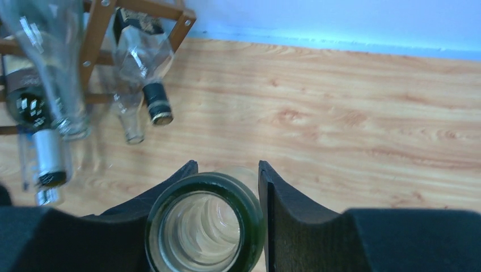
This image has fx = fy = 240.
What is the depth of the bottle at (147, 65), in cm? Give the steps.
True size: about 7.0 cm
Opposite edges: (117, 67), (170, 65)
Apparent size = sqrt((170 - 117)^2 + (67 - 65)^2) = 53 px
Depth = focal length * true size / apparent size = 240 * 7.0 / 53 = 31.7 cm
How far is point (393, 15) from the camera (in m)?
0.41
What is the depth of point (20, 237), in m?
0.03
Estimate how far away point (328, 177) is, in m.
0.41
